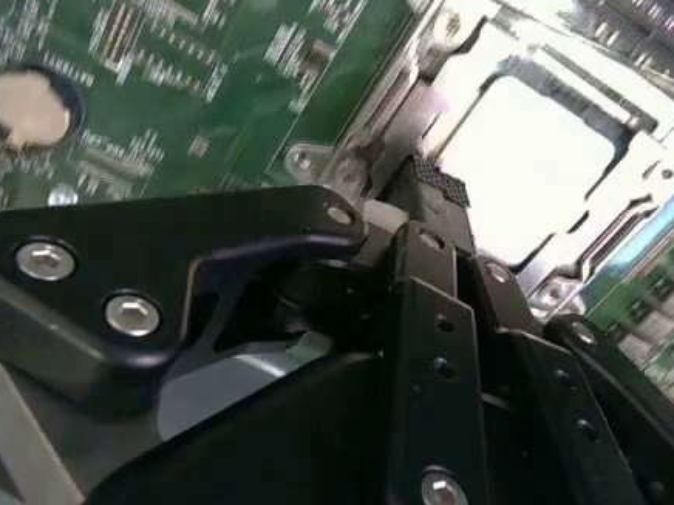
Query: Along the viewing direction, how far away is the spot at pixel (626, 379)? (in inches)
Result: 4.3
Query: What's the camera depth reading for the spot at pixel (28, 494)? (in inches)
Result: 2.9
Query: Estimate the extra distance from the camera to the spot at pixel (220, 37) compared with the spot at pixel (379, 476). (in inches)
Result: 3.4
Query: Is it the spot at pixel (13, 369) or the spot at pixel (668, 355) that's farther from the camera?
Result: spot at pixel (668, 355)
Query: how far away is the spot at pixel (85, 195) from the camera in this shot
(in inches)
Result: 7.1
